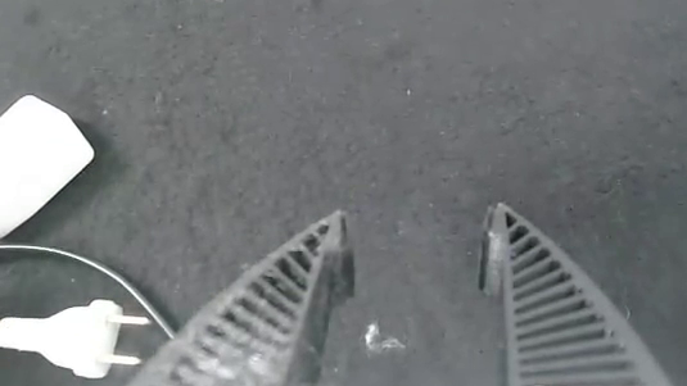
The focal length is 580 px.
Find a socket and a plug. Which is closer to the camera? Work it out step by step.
Socket: at (32, 158), depth ~ 22.3 cm
Plug: at (71, 337), depth ~ 19.0 cm
Depths: 19.0 < 22.3
Closer: plug
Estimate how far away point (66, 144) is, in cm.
22.4
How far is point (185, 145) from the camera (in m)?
0.224
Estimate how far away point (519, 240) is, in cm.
11.9
